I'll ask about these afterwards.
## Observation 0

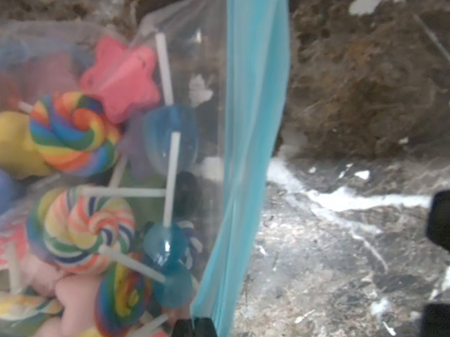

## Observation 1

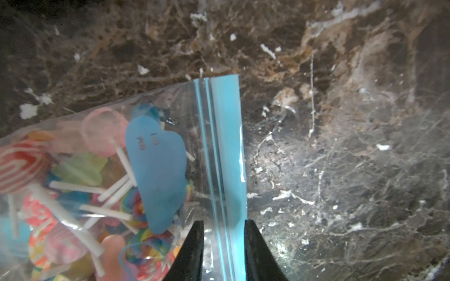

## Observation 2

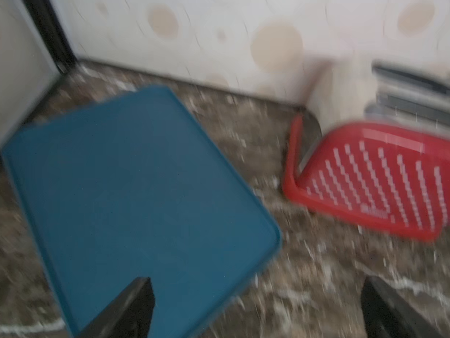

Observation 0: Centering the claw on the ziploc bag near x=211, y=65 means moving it 1 cm to the right and 7 cm up.
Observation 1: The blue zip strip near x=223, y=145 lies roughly 5 cm from the fingertips.
